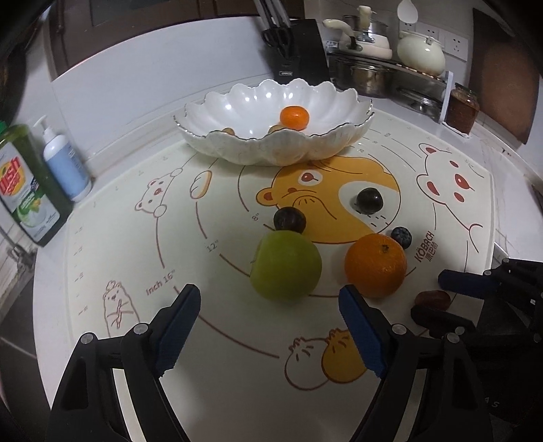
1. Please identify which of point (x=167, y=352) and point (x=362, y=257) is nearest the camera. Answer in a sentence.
It looks like point (x=167, y=352) is nearer.
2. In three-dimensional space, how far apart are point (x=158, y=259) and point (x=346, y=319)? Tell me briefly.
0.168 m or so.
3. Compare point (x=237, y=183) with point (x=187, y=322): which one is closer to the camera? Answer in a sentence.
Point (x=187, y=322) is nearer the lens.
